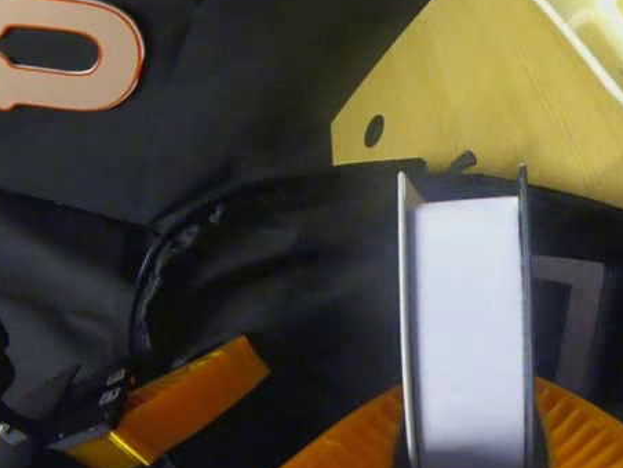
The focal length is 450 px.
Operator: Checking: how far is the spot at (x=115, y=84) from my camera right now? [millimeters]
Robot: 627
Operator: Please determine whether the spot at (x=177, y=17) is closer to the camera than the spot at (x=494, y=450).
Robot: no
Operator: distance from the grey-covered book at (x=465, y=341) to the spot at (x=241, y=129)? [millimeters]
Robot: 752
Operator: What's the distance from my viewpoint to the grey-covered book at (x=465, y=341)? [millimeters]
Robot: 115
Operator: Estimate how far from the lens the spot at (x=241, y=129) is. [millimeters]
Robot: 802
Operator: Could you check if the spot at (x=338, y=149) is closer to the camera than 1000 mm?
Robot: yes
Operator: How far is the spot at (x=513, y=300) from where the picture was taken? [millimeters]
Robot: 111
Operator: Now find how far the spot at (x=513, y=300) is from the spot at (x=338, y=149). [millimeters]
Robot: 703
